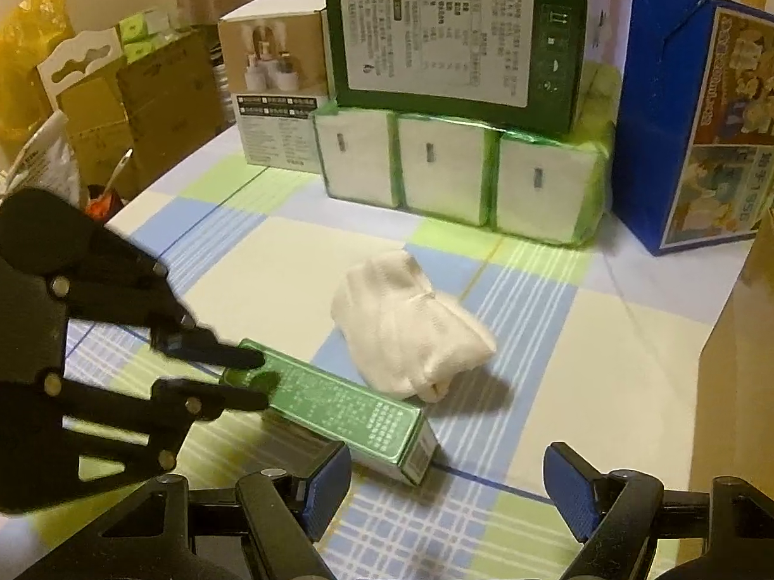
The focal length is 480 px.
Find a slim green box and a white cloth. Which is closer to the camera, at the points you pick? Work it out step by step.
Slim green box: at (390, 437), depth ≈ 21.6 cm
White cloth: at (411, 335), depth ≈ 25.4 cm
Comparison: 21.6 < 25.4
Closer: slim green box
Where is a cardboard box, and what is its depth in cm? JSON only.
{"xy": [742, 106], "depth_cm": 28.2}
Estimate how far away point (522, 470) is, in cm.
25.6
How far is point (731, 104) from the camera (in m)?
0.280
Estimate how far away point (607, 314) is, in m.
0.334
